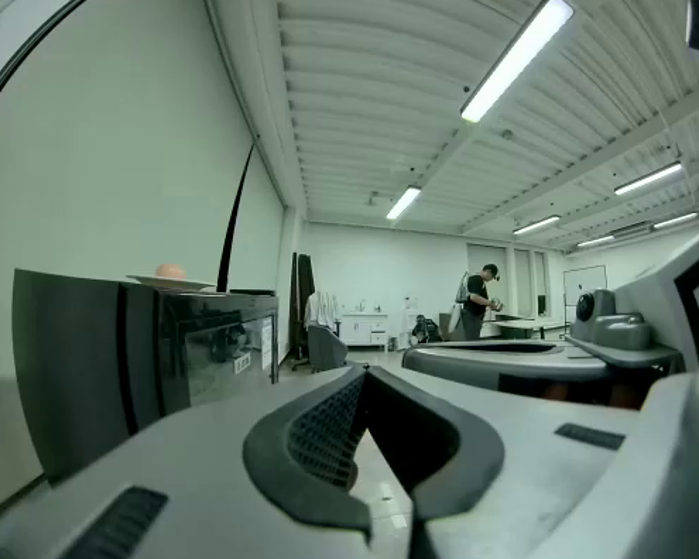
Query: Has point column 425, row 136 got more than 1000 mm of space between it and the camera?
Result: Yes.
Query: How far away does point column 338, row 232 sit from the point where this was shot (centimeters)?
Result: Roughly 462.0 cm.
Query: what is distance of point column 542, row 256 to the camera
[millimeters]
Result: Roughly 4455 mm.
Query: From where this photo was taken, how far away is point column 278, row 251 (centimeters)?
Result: Roughly 348.2 cm.
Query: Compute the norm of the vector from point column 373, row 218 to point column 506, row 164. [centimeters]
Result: Roughly 285.6 cm.
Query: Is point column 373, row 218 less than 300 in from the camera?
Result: Yes.
